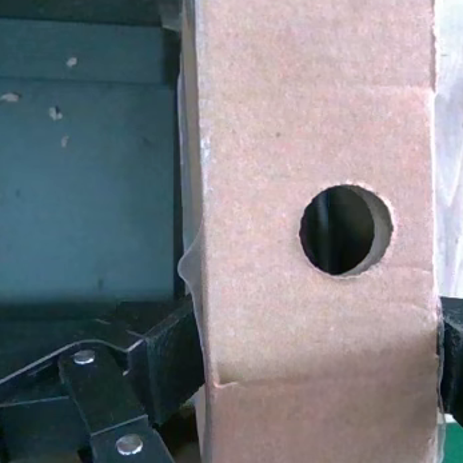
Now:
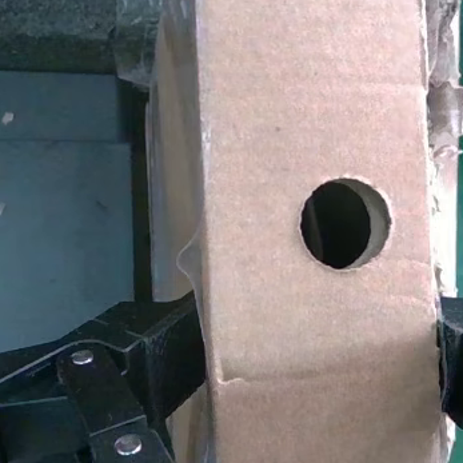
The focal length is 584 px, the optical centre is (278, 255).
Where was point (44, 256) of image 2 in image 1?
[99, 184]
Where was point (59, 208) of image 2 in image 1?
[112, 143]
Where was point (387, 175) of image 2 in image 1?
moved
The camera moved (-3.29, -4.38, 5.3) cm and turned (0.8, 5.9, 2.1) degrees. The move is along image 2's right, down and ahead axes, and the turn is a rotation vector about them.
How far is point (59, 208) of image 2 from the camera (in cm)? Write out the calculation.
In image 1: (112, 143)
Lens distortion: small
Without the rotation = (112, 143) rotated by (-0.8, -5.9, -2.1) degrees = (41, 155)
Parallax in y = 155 - 208 = -53 px
Pixels from centre = 155 - 255 = -100 px
Depth = (focal length * move down - pixels from centre * move ahead) / parallax = (584 * (-4.38) - (-100) * 5.3) / (-53) = (-2557.92 - (-530)) / (-53) = -2027.92 / (-53) = 38.3 cm
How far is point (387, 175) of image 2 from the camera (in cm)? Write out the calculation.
In image 1: it moved, so can't triangulate
Estimated depth: about 12.8 cm
